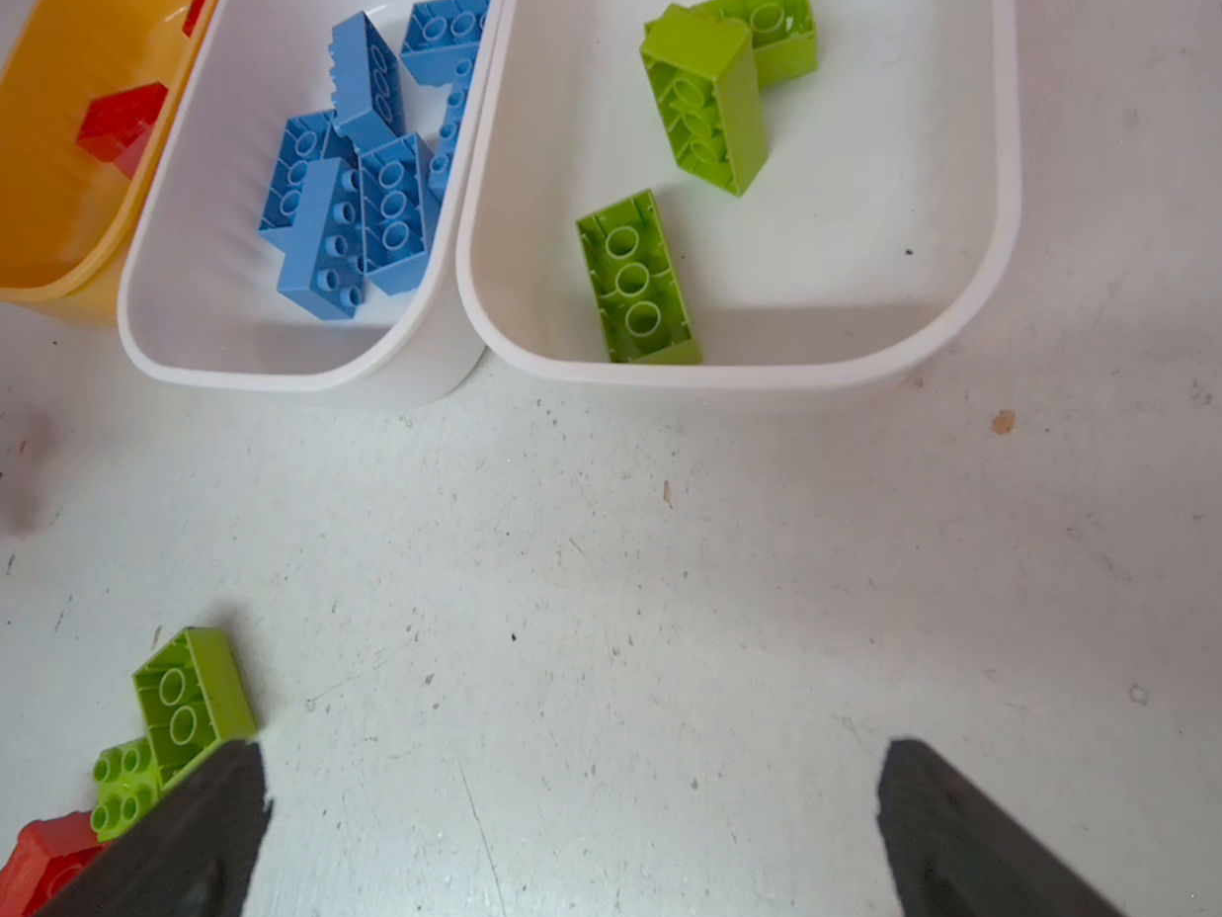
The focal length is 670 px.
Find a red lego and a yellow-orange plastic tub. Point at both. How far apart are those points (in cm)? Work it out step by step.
Red lego: at (122, 115), depth ≈ 40.4 cm
Yellow-orange plastic tub: at (38, 213), depth ≈ 40.5 cm
Offset in the image plane ≈ 7.6 cm
Depth offset = 40.5 - 40.4 = 0.1 cm
Straight-line distance = √(offset in the image plane² + depth offset²) = √(7.6² + 0.1²) = 7.6 cm
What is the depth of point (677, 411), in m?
0.250
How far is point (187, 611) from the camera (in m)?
0.307
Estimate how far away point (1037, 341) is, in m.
0.215
